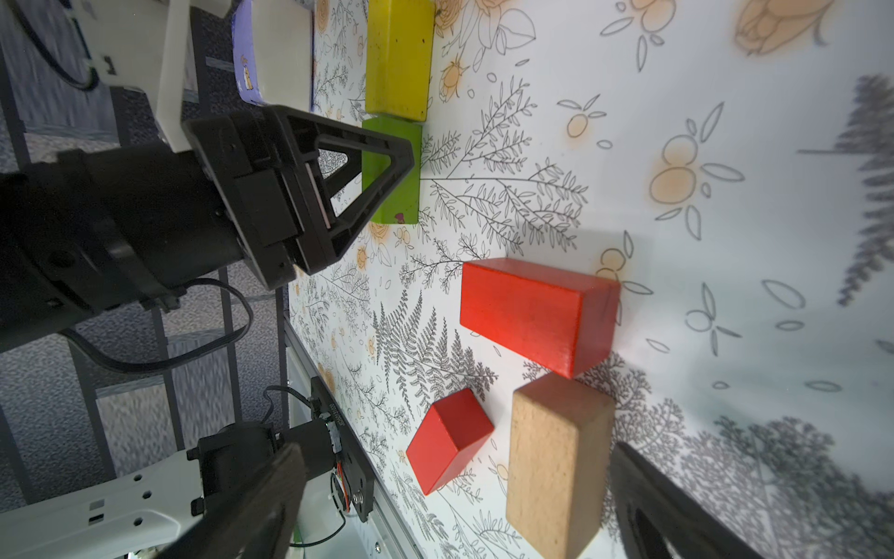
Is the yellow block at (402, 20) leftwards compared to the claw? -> yes
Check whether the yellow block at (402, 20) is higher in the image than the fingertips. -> yes
